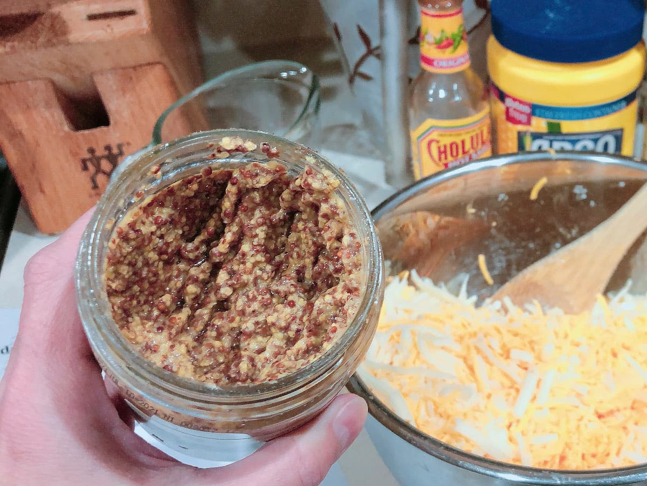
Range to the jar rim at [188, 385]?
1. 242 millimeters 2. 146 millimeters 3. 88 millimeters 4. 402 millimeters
1.
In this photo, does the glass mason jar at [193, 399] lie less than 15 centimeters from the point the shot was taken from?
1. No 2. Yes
1.
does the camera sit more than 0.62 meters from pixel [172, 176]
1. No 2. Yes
1.
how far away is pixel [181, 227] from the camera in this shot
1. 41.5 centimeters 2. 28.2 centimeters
2.
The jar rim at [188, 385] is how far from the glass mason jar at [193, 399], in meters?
0.005 meters.
